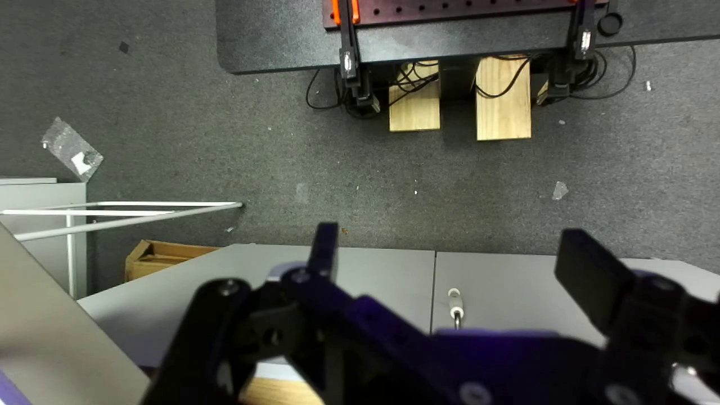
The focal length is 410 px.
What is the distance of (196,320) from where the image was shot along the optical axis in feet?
0.32

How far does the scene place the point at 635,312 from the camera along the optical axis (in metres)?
0.10

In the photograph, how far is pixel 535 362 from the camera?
8.8 cm

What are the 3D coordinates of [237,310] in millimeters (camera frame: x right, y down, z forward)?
(-31, 26, 101)

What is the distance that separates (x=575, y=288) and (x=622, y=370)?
7.7 centimetres

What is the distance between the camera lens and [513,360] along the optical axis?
0.290ft

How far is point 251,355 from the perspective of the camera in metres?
0.11

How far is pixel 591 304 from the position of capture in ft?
0.45

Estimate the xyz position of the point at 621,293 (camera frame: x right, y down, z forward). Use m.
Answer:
(0.076, 0.027, 0.122)

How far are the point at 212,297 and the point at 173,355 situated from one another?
0.02 m

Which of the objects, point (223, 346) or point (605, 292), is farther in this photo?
point (605, 292)

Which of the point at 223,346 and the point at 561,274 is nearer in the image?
the point at 223,346

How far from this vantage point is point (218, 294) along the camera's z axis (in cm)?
10.5

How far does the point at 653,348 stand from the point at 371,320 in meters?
0.06

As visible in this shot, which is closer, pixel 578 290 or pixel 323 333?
pixel 323 333

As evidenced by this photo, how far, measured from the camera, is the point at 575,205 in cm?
96.9
